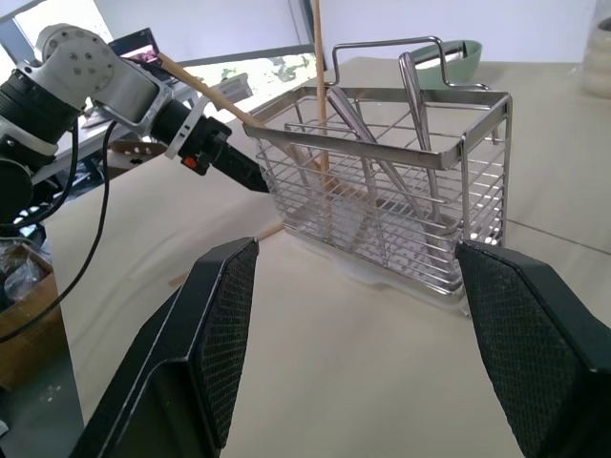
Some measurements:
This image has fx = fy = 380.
**What's the range from the camera to the spot at (58, 63)?**
31.6 centimeters

**What's the range from the camera to the spot at (139, 360)?**
5.8 centimeters

**What's the range from the camera to the spot at (500, 341)?**
7.8 centimeters

**What's the range from the camera to the spot at (470, 265)?**
9.5 centimeters

**What's the range from the camera to the spot at (399, 162)?**
21.9 centimeters

**What's the range from the camera to the spot at (262, 147)?**
32.8 centimeters

**What distance separates the spot at (276, 204) from the camera?**
37.8 centimeters

**How far is the spot at (500, 341) located from the spot at (262, 147)?**
27.8 centimeters

